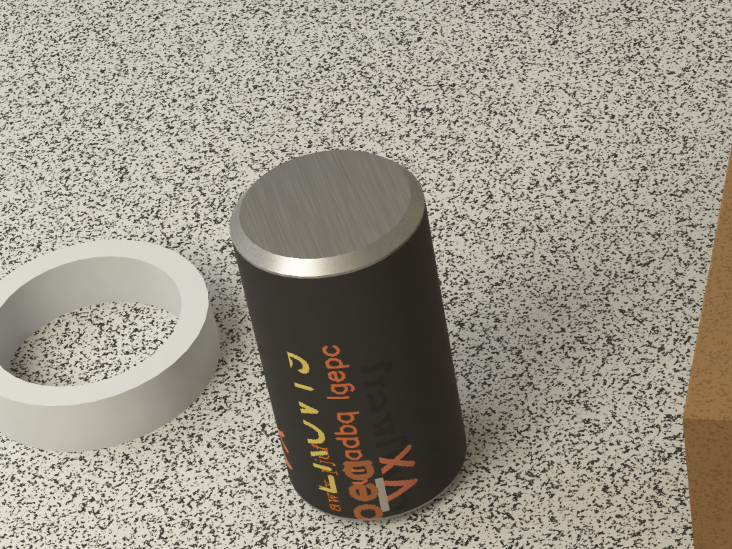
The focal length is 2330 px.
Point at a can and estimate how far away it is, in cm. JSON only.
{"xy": [352, 332], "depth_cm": 76.8}
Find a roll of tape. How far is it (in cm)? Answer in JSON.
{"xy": [127, 392], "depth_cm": 86.8}
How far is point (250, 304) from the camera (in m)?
0.784
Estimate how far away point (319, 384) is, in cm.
78.5
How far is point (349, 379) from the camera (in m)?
0.781
